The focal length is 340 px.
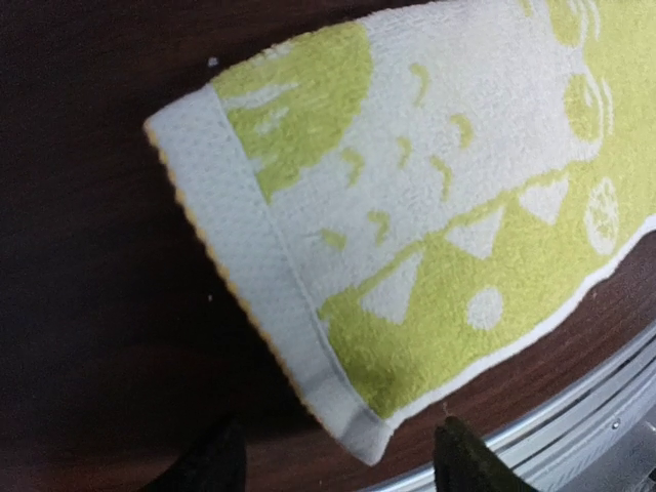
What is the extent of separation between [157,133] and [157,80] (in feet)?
0.045

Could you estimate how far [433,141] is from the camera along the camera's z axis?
8.6 cm

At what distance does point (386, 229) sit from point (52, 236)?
90 mm

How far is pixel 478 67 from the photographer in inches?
3.25

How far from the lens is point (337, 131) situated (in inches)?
3.10

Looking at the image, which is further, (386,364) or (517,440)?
(517,440)

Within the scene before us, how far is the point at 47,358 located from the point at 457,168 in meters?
0.134

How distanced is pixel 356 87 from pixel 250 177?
33 mm

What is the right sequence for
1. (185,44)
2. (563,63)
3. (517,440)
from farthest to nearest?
(517,440) > (563,63) > (185,44)

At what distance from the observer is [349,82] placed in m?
0.075

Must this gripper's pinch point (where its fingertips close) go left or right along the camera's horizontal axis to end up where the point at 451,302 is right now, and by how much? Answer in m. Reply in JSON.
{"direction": "right", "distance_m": 0.034}

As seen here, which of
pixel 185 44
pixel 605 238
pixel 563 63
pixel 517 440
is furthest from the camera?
pixel 517 440

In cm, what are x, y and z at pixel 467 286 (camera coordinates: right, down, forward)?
(4.0, 0.9, 10.0)

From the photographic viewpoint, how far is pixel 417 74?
0.079 m

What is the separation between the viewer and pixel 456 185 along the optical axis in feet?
0.298

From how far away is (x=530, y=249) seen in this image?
0.344ft

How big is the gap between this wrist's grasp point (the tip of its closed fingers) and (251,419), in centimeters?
3.0

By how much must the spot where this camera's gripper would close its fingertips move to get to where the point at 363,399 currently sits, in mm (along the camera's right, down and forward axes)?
(7, -8, 9)

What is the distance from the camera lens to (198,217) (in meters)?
0.079

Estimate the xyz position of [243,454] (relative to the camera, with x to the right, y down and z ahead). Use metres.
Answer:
(-0.030, 0.063, 0.095)

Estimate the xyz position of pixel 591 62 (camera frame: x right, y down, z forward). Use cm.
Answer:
(10.0, -7.6, 9.5)

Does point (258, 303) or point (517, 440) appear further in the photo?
point (517, 440)

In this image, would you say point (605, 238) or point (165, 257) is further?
point (605, 238)

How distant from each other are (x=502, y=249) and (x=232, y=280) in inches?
3.21

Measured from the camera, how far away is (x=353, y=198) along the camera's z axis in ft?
0.278

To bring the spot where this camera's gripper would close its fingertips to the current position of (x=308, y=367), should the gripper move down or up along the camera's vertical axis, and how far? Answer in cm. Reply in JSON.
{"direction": "up", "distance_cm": 2.1}
